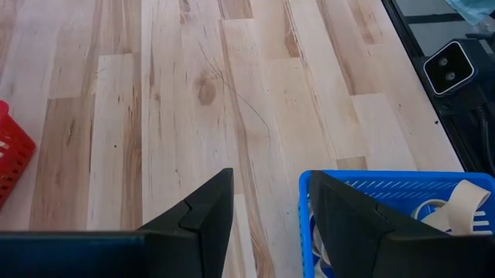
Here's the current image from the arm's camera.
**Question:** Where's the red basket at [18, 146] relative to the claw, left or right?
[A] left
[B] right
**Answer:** [A] left

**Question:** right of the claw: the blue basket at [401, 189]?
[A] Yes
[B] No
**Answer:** [A] Yes

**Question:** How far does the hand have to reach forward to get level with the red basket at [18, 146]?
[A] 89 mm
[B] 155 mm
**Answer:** [A] 89 mm

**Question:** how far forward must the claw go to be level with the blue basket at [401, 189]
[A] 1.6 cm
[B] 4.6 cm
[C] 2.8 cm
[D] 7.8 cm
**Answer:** [D] 7.8 cm

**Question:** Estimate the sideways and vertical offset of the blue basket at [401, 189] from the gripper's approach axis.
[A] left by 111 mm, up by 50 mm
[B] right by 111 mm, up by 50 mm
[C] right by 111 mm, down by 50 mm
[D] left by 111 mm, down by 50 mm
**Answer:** [C] right by 111 mm, down by 50 mm

